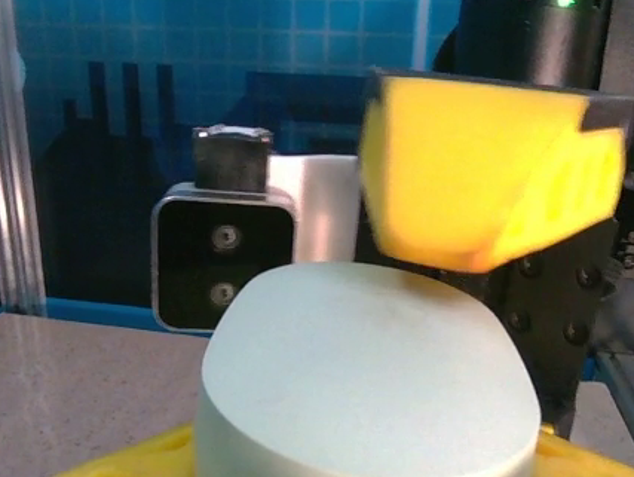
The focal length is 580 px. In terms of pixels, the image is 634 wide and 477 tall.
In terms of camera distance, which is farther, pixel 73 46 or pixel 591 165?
pixel 73 46

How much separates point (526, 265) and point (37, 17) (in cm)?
71.4

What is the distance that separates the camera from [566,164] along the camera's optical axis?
0.092 m

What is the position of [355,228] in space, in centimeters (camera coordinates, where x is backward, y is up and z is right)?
(-17.1, 0.3, 1.2)

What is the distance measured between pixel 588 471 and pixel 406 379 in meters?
0.027

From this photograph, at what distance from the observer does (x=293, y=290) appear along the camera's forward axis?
82mm

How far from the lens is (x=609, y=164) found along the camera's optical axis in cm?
11.1

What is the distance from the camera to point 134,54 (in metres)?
0.678

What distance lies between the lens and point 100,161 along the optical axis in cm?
72.6

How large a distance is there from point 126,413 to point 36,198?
0.370m

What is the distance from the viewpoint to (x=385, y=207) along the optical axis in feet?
0.280

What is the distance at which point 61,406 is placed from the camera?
53.1 centimetres

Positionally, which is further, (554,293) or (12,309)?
(12,309)

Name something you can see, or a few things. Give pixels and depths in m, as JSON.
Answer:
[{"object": "case", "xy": [367, 409], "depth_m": 0.057}]

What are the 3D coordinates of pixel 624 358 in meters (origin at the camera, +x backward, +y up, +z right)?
(-0.620, -0.134, 0.342)

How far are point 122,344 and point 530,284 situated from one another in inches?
22.79

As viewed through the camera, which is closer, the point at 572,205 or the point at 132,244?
the point at 572,205

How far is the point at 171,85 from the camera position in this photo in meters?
0.679
